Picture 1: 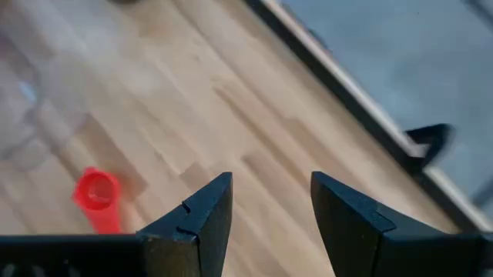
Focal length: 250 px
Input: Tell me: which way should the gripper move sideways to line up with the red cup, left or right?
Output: left
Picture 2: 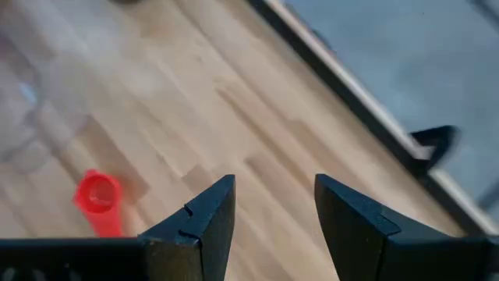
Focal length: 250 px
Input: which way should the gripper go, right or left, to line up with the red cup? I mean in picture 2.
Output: left
